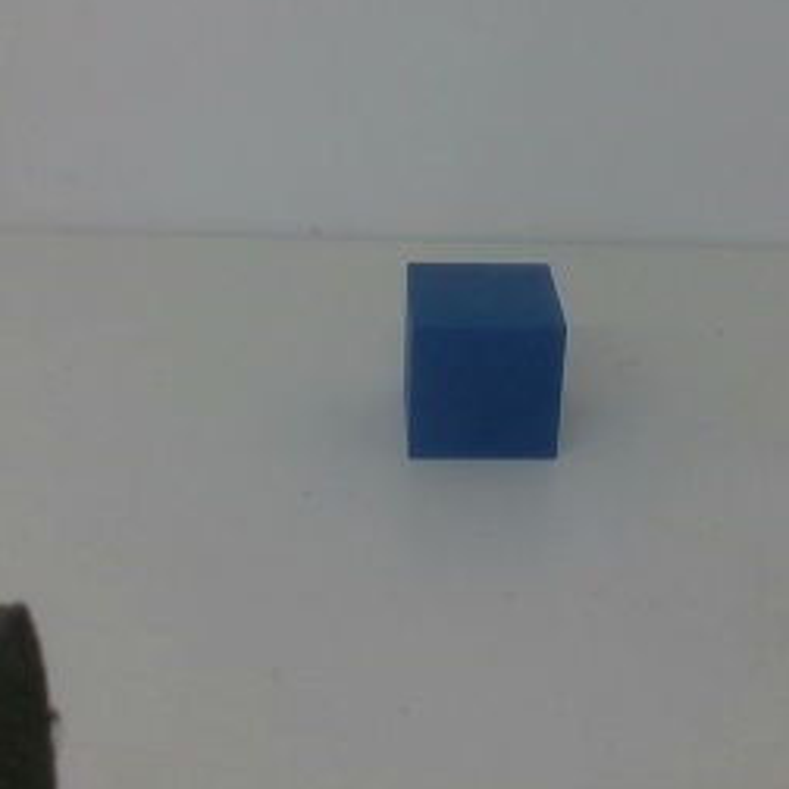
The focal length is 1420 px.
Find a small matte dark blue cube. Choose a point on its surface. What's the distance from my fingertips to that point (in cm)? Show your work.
Where the fingertips would meet: at (493, 698), depth ≈ 11.9 cm
Small matte dark blue cube: at (486, 324), depth ≈ 46.5 cm
Forward = object depth − fingertip depth = 46.5 − 11.9 = 34.6 cm
Right of the fingertips ≈ 0.9 cm
Down from the fingertips ≈ -3.3 cm
Straight-line distance = √(forward² + right² + down²) = √(34.6² + 0.9² + (-3.3)²) = 34.8 cm
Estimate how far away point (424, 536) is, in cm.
44.8
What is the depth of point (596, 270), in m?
0.633
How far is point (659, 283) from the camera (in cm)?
62.1
